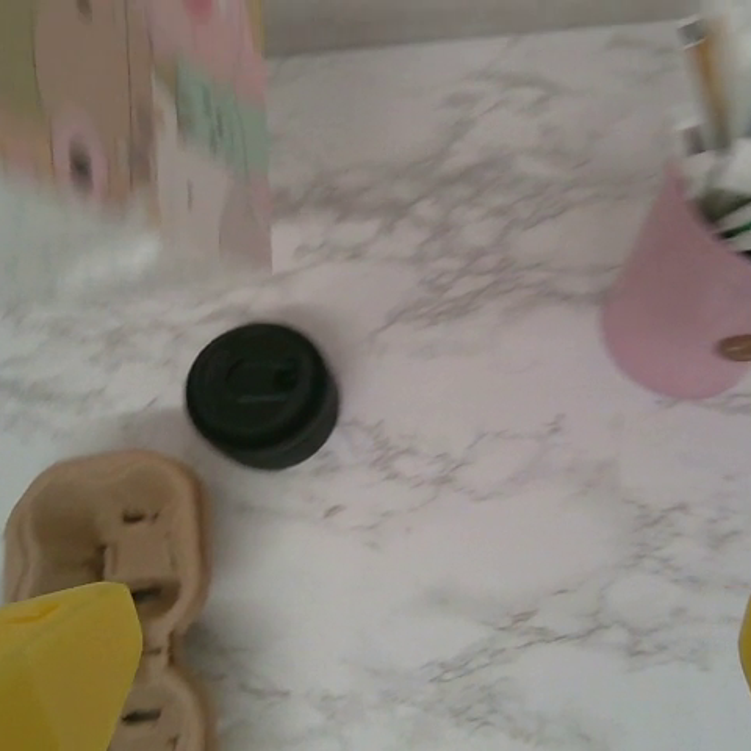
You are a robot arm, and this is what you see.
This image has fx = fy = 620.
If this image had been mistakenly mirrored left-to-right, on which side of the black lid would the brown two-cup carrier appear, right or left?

Right.

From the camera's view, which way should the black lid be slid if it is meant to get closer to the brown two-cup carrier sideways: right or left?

Left.

